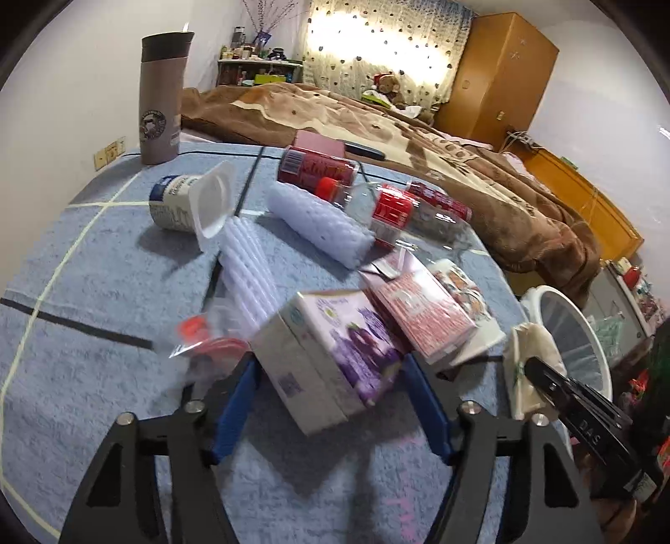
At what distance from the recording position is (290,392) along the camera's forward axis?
10.3 cm

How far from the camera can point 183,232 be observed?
19.9 cm

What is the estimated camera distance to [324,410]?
0.316 feet

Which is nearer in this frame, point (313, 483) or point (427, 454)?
point (313, 483)

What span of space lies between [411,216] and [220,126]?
49.0cm

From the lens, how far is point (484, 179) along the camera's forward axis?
2.938 feet

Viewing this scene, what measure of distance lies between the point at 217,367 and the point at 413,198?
0.207m

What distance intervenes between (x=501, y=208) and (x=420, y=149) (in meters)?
0.367

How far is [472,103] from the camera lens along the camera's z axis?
4.859 feet

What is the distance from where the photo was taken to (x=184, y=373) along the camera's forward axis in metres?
0.126

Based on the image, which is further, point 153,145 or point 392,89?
point 392,89

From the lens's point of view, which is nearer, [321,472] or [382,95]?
[321,472]

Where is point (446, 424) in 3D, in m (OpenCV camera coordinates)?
(0.036, 0.043, 0.068)

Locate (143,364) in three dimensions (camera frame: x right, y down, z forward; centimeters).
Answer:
(-11.3, 4.5, 12.0)

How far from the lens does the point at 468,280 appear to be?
0.604 feet

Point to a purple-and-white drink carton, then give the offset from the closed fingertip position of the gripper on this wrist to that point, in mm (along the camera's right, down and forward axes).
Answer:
(331, 356), offset (0, -10, -36)

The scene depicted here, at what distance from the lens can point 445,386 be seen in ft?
0.279

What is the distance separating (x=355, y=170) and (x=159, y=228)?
0.686 feet
